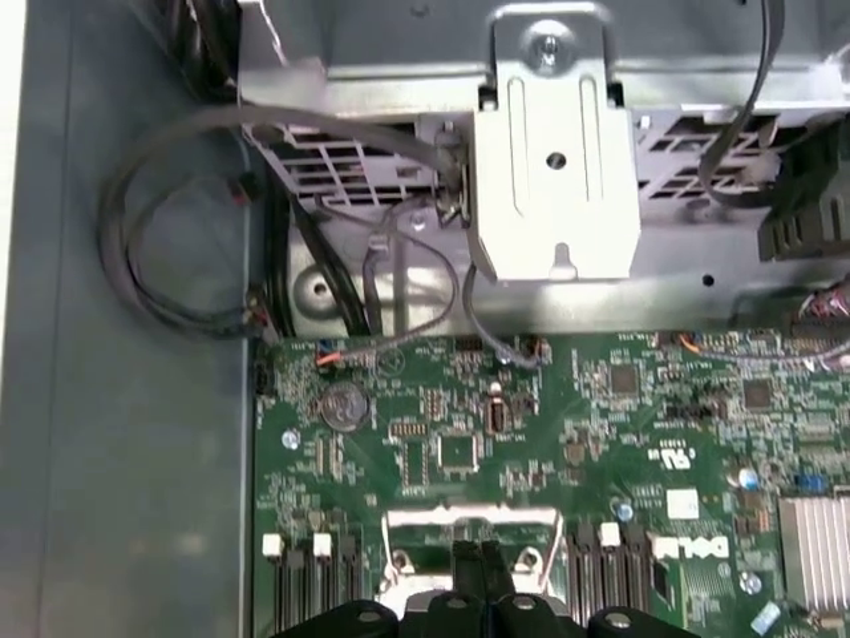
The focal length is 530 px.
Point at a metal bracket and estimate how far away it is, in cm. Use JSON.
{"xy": [553, 180], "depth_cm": 13.5}
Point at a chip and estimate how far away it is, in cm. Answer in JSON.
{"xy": [757, 388], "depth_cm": 22.9}
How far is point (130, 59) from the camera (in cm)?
13.7
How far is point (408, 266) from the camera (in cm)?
24.6
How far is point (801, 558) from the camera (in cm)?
21.6
